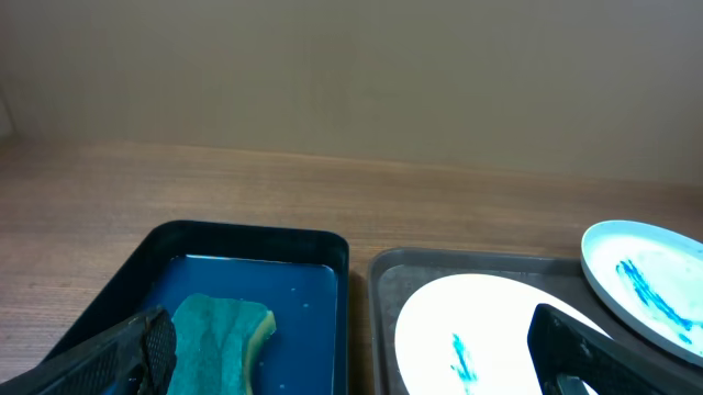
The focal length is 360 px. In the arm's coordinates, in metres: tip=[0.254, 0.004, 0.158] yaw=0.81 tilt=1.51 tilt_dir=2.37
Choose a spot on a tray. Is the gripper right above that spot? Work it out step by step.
Tray: pixel (403, 268)
Where the gripper would land: below the image
Gap right in the image ~ 0.070 m
Gap up in the image ~ 0.224 m
Image right, in the arm's axes = (cos(yaw), sin(yaw)) = (cos(0.81), sin(0.81)) = (0.689, 0.724)
Image up, in the arm's axes = (-sin(yaw), cos(yaw)) = (-0.724, 0.689)
Move = gap right * image right + gap up * image up = 0.070 * (0.689, 0.724) + 0.224 * (-0.724, 0.689) = (-0.114, 0.205) m
New position = tip + move = (0.254, 0.004) + (-0.114, 0.205) = (0.140, 0.209) m
Distance to move = sqrt((-0.114)**2 + 0.205**2) = 0.235 m
Lined up (within 0.02 m)? 0.235 >= 0.02, so no
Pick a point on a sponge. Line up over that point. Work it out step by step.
Sponge: pixel (225, 327)
Where the gripper would land: below the image
Gap right in the image ~ -0.077 m
Gap up in the image ~ 0.109 m
Image right, in the arm's axes = (cos(yaw), sin(yaw)) = (cos(0.81), sin(0.81)) = (0.689, 0.724)
Image up, in the arm's axes = (-sin(yaw), cos(yaw)) = (-0.724, 0.689)
Move = gap right * image right + gap up * image up = -0.077 * (0.689, 0.724) + 0.109 * (-0.724, 0.689) = (-0.132, 0.019) m
New position = tip + move = (0.254, 0.004) + (-0.132, 0.019) = (0.122, 0.023) m
Distance to move = sqrt((-0.132)**2 + 0.019**2) = 0.133 m
Lined up before moving (within 0.02 m)? 0.133 >= 0.02, so no
